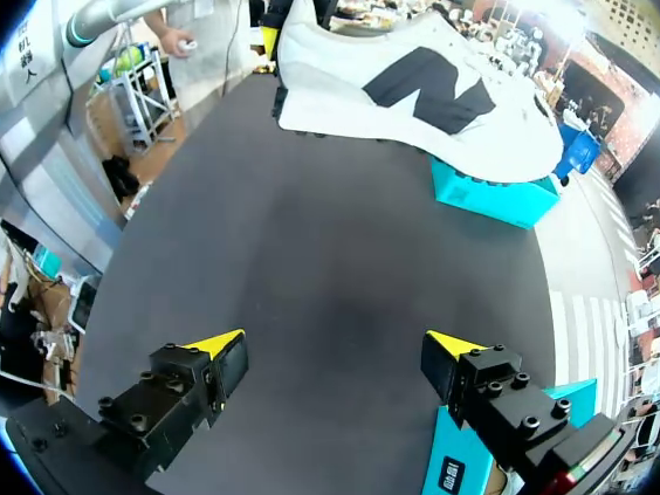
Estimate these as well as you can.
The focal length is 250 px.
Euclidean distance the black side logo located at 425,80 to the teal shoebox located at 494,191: 40.5 centimetres
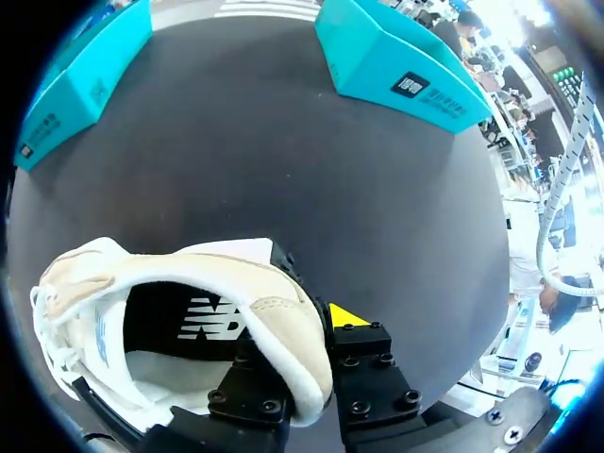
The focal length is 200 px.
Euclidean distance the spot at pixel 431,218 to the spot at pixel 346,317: 26.9 centimetres
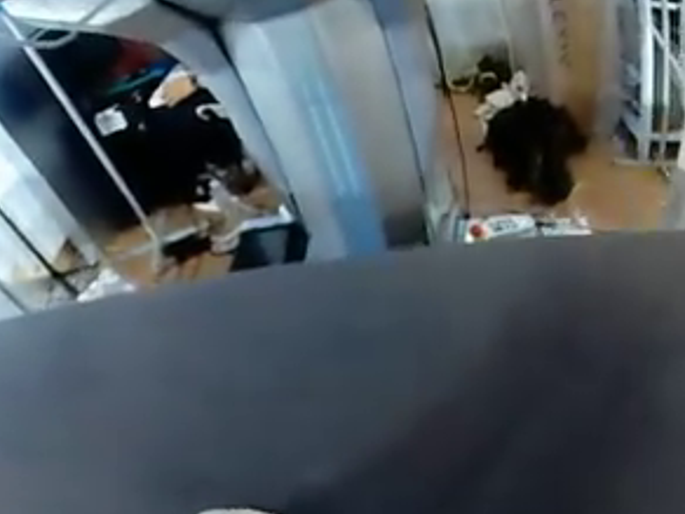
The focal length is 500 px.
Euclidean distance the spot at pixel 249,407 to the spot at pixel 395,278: 18.7 centimetres
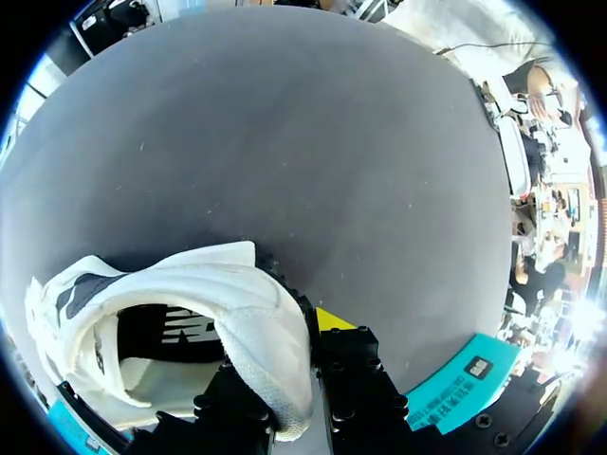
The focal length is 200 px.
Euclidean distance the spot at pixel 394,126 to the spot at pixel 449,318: 29.4 centimetres
